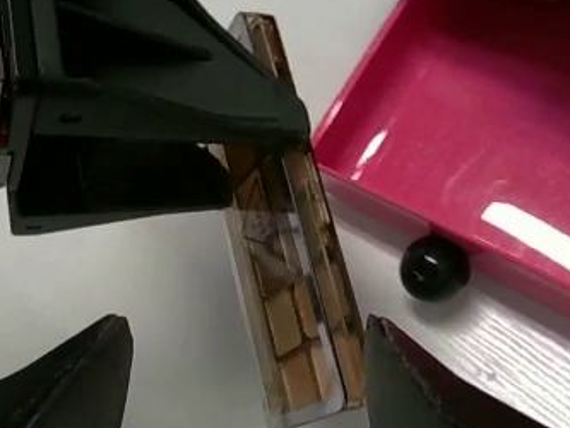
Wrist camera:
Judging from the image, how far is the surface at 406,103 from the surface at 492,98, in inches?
1.7 in or so.
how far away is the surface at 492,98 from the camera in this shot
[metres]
0.334 m from the camera.
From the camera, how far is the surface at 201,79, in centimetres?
18.8 cm or so.
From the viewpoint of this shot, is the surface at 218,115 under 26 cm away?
yep
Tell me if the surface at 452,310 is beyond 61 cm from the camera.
nope
